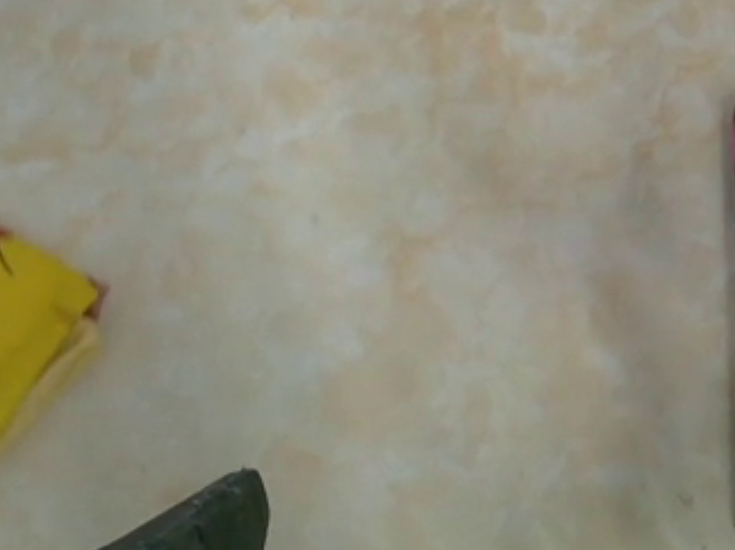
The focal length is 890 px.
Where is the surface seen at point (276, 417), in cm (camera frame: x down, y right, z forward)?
(6.6, -4.1, 41.3)

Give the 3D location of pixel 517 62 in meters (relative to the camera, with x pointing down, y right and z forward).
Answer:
(-0.116, 0.083, 0.497)

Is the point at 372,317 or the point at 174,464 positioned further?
the point at 372,317

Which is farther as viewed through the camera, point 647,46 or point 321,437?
point 647,46

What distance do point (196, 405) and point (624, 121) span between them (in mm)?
272

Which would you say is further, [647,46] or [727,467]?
[647,46]

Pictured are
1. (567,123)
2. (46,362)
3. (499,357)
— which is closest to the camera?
(46,362)

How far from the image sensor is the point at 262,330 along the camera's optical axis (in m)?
0.429

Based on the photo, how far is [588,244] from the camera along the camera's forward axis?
45.7 centimetres

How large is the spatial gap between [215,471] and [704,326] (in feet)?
0.829

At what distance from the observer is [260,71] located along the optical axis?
0.483 metres

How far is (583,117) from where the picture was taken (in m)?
0.487

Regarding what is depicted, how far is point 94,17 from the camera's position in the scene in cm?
48.8

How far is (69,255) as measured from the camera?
438 millimetres

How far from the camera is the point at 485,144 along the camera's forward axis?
0.476 metres

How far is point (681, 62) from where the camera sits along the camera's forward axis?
1.661 ft

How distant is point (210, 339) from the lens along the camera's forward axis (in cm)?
42.6

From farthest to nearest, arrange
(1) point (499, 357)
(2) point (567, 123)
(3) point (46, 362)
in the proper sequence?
(2) point (567, 123) → (1) point (499, 357) → (3) point (46, 362)

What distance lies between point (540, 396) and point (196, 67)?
0.240m

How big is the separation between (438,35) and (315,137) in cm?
9.3

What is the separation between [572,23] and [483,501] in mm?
277

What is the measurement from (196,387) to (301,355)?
0.049 meters

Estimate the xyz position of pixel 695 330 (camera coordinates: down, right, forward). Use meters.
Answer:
(0.028, 0.169, 0.442)
